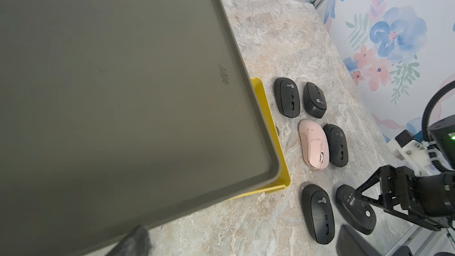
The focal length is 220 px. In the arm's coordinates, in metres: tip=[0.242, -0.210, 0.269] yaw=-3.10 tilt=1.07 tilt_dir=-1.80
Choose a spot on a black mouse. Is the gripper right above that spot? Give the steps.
Black mouse: pixel (314, 197)
Going straight down, the gripper lands at: (208, 237)
Offset right in the picture ~ 0.263 m
Offset up in the picture ~ 0.072 m
Picture right, in the arm's axes = (cos(yaw), sin(yaw)) = (cos(-3.10), sin(-3.10)) = (-0.999, -0.042)
Picture up, in the arm's axes = (-sin(yaw), cos(yaw)) = (0.042, -0.999)
Move = offset right * picture right + offset up * picture up = 0.263 * (-0.999, -0.042) + 0.072 * (0.042, -0.999) = (-0.260, -0.083) m
Target = tip + move = (0.242, -0.210) + (-0.260, -0.083) = (-0.018, -0.293) m
Length of the move = sqrt((-0.260)**2 + (-0.083)**2) = 0.273 m
Lined up (within 0.02 m)? 0.273 >= 0.02, so no
